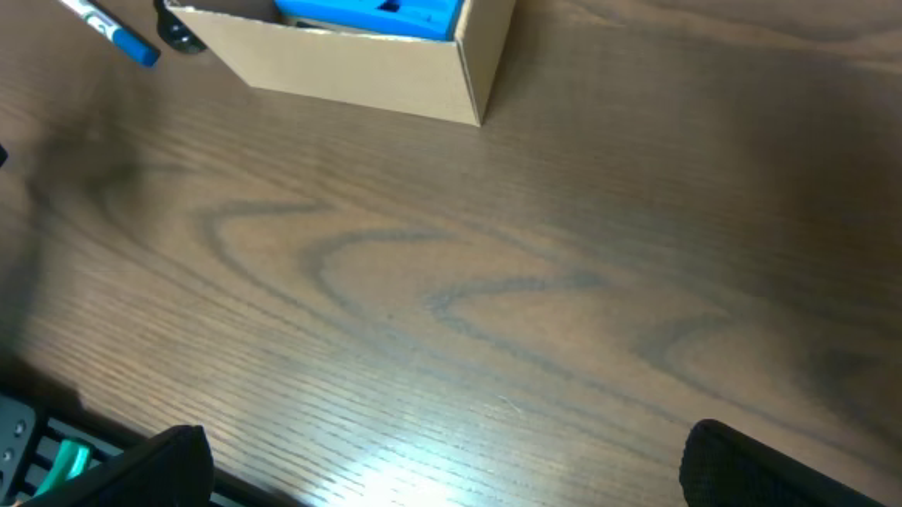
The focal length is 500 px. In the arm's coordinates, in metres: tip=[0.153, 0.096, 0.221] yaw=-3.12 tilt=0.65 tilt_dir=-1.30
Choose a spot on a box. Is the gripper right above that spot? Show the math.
Box: at (426, 78)
Spot straight below the gripper: (508, 404)
Gap right in the picture: about -0.043 m
Gap up in the picture: about 0.194 m
Picture right, in the arm's axes = (cos(yaw), sin(yaw)) = (cos(-3.12), sin(-3.12)) = (-1.000, -0.022)
Picture up, in the arm's axes = (-sin(yaw), cos(yaw)) = (0.022, -1.000)
Move = gap right * picture right + gap up * picture up = -0.043 * (-1.000, -0.022) + 0.194 * (0.022, -1.000) = (0.047, -0.193) m
Goal = tip + move = (0.153, 0.096) + (0.047, -0.193) = (0.200, -0.097) m
Length of the move = sqrt(0.047^2 + (-0.193)^2) = 0.199 m
Lined up (within 0.02 m)? 0.199 >= 0.02, so no
